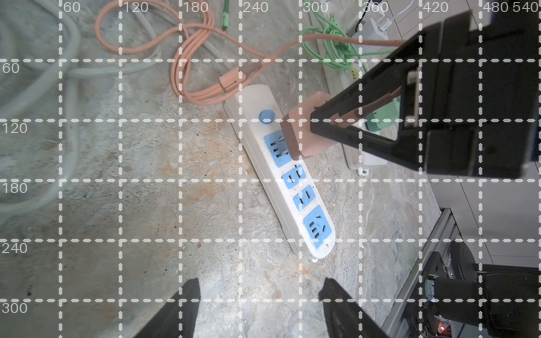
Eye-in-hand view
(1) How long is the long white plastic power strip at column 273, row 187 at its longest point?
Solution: 186 mm
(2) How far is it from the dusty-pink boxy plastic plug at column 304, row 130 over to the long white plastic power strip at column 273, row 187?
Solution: 62 mm
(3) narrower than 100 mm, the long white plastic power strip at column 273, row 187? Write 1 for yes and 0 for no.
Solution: 1
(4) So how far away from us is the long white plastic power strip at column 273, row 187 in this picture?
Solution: 198 mm
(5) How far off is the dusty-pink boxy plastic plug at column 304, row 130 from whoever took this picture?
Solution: 176 mm
